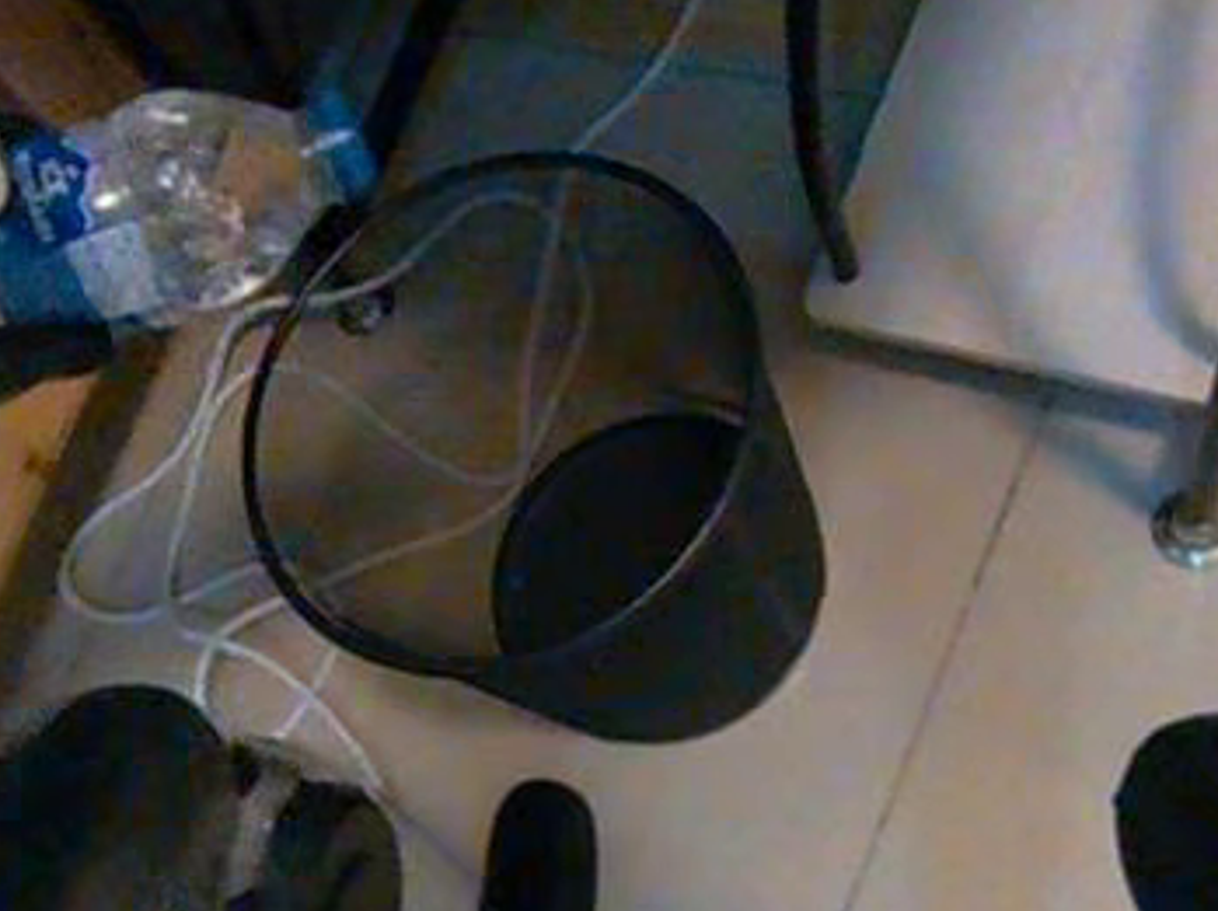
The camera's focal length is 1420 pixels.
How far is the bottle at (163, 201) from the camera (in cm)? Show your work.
Physical span: about 6.0 cm
Endpoints: (156, 327), (170, 90)
Apparent span = sqrt((170 - 156)^2 + (327 - 90)^2) = 237 px
Distance from the camera = focal length * physical span / apparent span = 1420 * 6.0 / 237 = 35.9 cm
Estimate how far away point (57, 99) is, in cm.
74.5
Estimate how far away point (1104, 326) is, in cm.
71.8
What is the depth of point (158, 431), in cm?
93.3
